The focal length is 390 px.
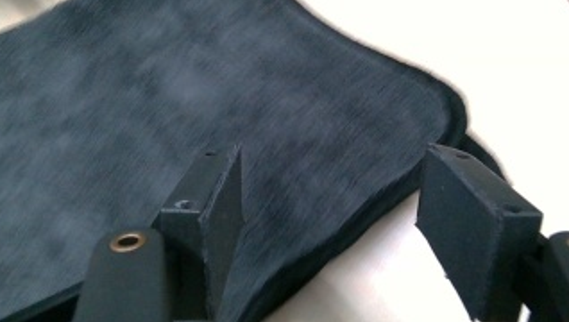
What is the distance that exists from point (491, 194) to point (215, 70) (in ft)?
0.481

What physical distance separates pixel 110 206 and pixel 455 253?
0.127 metres

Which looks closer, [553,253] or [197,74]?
[553,253]

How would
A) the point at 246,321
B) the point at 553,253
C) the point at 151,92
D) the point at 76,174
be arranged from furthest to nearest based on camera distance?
the point at 151,92 > the point at 76,174 > the point at 246,321 > the point at 553,253

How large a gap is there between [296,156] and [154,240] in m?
0.101

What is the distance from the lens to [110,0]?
204 mm

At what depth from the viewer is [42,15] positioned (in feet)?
0.645

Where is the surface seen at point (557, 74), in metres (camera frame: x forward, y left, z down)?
(0.198, -0.143, -0.046)

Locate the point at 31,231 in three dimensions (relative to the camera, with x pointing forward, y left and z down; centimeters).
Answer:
(15.1, 9.7, 2.7)

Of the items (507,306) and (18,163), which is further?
(18,163)

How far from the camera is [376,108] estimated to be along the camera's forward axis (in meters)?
0.177

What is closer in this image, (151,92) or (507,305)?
(507,305)

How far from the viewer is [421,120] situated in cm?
17.3

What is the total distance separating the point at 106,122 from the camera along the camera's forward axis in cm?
17.4

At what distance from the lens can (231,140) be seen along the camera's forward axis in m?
0.170

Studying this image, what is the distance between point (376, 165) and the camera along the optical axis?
163 mm

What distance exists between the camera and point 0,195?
157 mm

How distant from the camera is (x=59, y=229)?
151mm

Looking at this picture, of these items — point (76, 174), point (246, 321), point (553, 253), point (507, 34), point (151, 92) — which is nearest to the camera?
point (553, 253)

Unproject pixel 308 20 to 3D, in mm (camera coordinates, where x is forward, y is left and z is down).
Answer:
(207, -13, -76)

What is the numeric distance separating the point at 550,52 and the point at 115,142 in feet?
0.747

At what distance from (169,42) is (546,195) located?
0.191m

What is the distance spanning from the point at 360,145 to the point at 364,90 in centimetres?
3.1
